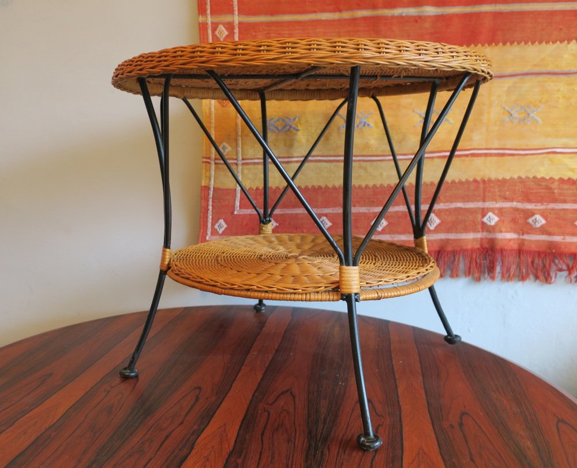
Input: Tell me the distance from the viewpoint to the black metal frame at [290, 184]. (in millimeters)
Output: 1049mm
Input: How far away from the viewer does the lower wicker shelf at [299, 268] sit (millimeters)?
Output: 1185mm
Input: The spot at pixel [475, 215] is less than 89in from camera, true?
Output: yes
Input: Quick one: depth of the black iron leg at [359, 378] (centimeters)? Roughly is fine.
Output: 101cm
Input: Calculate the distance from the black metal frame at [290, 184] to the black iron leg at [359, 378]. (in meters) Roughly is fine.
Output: 0.28m
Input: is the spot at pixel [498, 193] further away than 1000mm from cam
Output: yes
